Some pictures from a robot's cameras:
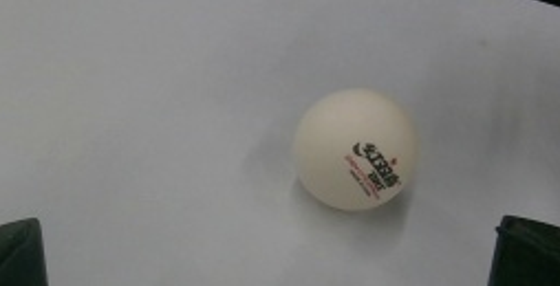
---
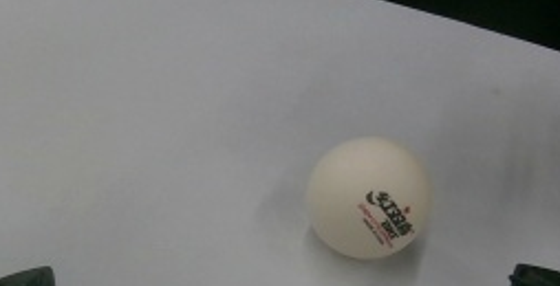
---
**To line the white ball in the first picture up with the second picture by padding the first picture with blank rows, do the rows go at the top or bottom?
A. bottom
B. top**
B

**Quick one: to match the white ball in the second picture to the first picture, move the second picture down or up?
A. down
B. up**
B

